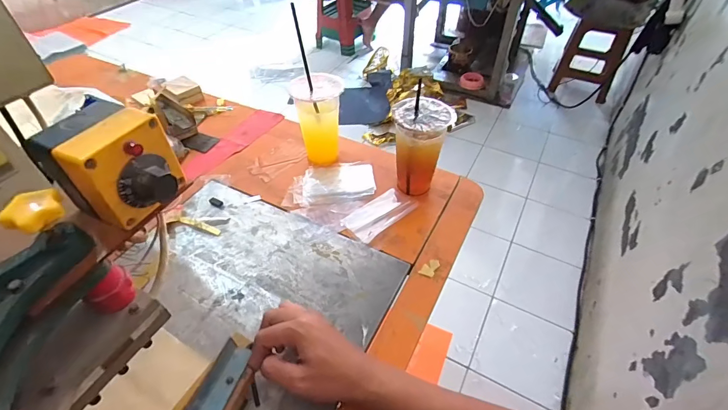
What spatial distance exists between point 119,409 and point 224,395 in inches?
5.22

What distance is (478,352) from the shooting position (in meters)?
1.298

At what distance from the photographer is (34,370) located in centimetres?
30.1

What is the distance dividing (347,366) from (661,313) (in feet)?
2.665

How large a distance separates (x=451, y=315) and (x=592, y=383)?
474mm

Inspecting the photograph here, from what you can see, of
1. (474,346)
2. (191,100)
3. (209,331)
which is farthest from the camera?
(474,346)

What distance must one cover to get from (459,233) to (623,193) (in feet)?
4.331

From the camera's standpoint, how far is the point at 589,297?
1371mm

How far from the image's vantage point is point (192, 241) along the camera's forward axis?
1.913 feet

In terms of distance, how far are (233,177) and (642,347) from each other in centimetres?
97.1

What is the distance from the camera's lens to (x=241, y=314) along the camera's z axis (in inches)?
19.53

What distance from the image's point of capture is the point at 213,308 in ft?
1.652

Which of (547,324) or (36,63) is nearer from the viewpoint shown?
(36,63)

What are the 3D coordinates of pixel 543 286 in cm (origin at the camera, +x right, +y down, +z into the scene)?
(69.6, 31.7, 143.0)

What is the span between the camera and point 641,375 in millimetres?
799

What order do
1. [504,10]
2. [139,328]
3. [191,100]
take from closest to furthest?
[139,328] < [191,100] < [504,10]

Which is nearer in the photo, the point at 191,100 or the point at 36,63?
the point at 36,63

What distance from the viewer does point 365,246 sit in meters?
0.569

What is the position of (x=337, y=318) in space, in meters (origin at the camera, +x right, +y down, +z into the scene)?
(-0.035, 0.150, 0.487)

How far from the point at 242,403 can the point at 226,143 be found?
1.693 ft

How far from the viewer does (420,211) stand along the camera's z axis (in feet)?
2.066

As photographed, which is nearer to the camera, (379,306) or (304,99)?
(379,306)

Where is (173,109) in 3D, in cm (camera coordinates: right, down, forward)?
(-38.9, -19.5, 75.4)
